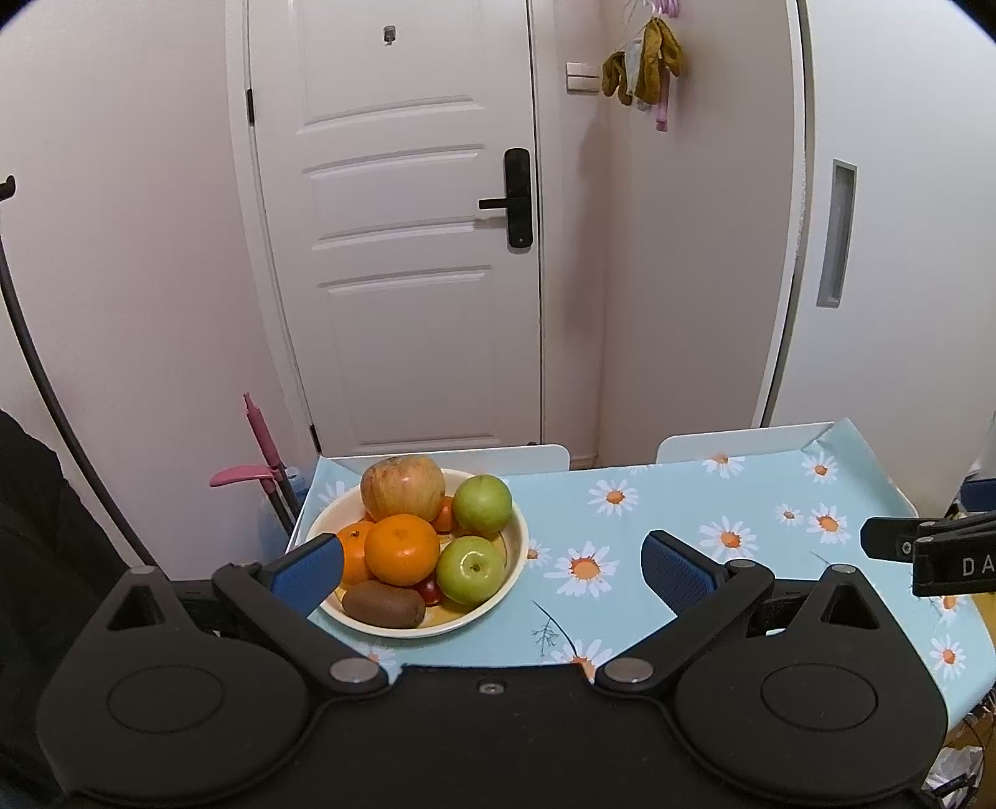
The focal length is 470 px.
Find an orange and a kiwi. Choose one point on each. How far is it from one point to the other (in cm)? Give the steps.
Orange: at (403, 543), depth: about 33.1 cm
Kiwi: at (371, 602), depth: about 32.5 cm
Difference across the image: about 5.3 cm
Depth difference = 33.1 - 32.5 = 0.6 cm
Total distance = sqrt(difference across the image^2 + depth difference^2) = sqrt(5.3^2 + 0.6^2) = 5.3 cm
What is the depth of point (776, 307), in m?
0.491
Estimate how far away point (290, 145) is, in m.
0.994
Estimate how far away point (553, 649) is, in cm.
33.2
